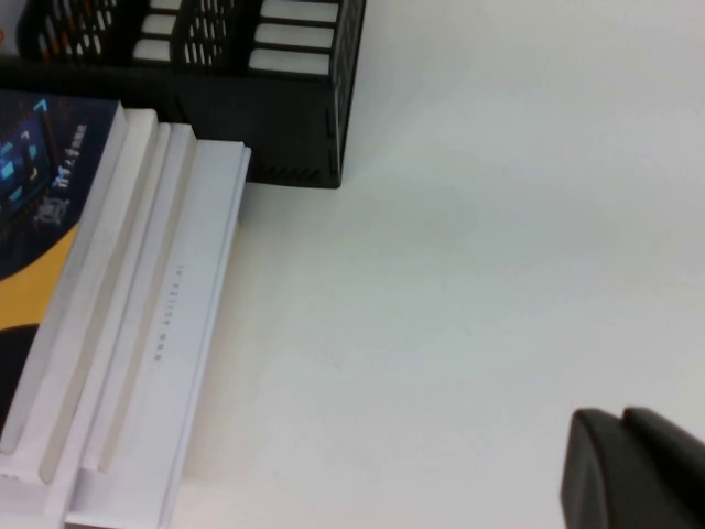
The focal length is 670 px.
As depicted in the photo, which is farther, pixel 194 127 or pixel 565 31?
pixel 565 31

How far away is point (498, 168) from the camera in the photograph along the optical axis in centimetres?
42.9

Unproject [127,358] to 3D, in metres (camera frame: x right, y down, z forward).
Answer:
(-0.106, 0.038, 0.318)

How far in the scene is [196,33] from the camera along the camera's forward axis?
384 mm

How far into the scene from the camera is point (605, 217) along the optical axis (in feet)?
1.347

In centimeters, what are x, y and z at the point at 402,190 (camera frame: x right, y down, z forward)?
(3.3, -5.6, 42.3)

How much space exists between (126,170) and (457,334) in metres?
0.198

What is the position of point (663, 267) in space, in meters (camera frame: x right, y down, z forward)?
(0.184, -0.007, 0.395)

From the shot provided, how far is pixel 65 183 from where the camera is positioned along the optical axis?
1.039 ft

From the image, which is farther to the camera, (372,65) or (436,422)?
(372,65)

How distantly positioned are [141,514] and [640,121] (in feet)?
1.242

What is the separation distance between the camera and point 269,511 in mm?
341

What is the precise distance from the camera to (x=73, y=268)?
0.305m

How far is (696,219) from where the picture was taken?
40.8 centimetres

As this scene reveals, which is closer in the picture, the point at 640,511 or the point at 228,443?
the point at 640,511

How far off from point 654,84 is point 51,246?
1.281 feet

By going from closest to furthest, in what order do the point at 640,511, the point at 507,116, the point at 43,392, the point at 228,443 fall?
the point at 640,511 → the point at 43,392 → the point at 228,443 → the point at 507,116

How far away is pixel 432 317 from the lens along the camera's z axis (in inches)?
15.13

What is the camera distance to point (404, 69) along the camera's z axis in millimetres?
466

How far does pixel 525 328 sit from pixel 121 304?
8.58 inches

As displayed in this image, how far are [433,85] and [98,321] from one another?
27.4 centimetres

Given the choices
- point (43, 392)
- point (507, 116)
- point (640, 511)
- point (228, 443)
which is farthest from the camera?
point (507, 116)

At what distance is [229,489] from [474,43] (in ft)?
1.110
